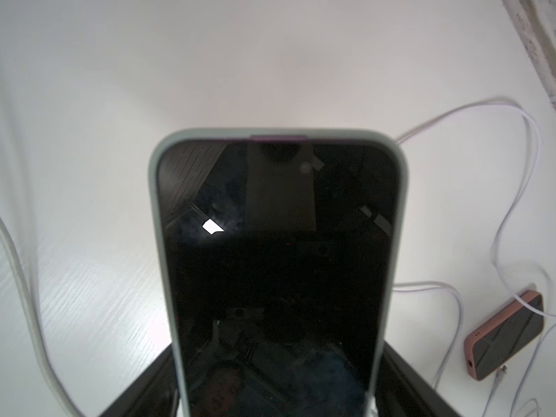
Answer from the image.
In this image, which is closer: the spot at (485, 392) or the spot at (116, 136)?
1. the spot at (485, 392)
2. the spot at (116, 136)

2

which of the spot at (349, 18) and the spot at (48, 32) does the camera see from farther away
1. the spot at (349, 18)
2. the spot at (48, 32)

1

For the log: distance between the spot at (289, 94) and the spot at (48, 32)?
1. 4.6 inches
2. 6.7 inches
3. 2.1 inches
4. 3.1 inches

2

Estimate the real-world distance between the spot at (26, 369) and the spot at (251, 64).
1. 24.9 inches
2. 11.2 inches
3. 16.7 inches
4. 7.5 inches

2

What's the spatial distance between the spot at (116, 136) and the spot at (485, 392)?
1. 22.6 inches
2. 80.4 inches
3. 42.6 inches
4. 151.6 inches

1

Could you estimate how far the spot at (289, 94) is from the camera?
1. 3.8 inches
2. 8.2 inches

2

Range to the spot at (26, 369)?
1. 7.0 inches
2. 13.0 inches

1

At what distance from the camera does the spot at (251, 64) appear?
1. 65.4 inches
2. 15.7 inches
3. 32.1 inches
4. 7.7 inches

4

